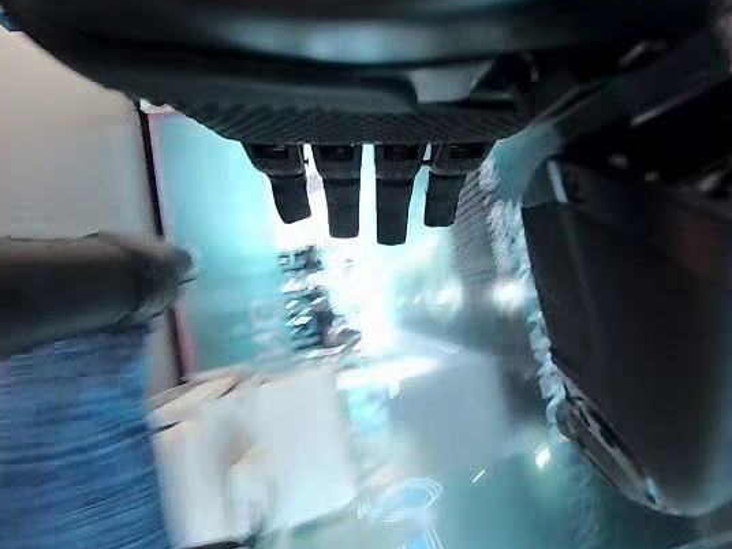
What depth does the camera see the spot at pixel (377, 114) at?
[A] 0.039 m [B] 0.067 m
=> B
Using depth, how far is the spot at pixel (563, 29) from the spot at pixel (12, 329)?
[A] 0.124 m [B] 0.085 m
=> B
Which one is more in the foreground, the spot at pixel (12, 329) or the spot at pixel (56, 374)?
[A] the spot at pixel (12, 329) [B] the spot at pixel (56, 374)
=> A
